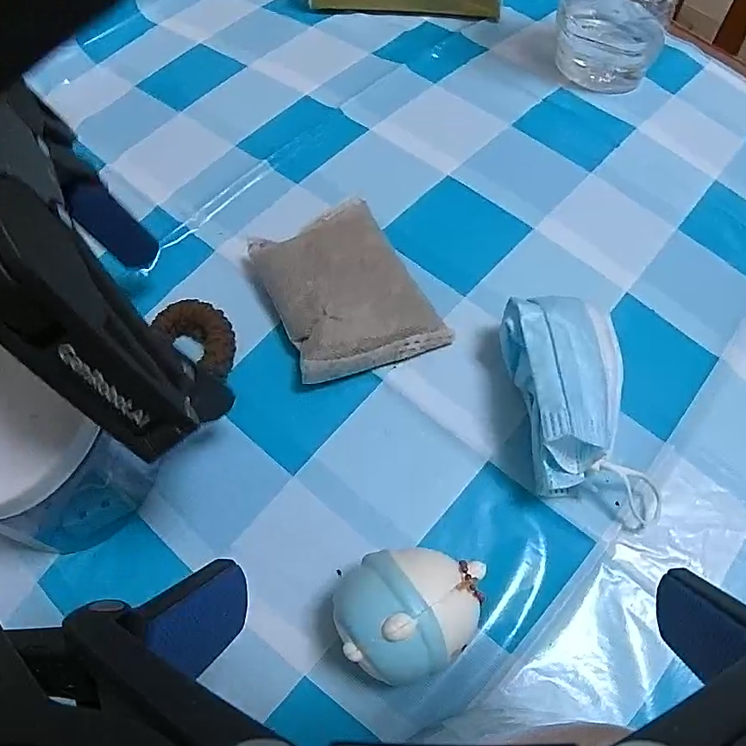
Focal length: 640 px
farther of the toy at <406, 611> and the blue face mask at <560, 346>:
the blue face mask
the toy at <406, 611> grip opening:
0.047 m
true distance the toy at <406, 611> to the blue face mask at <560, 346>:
0.114 m
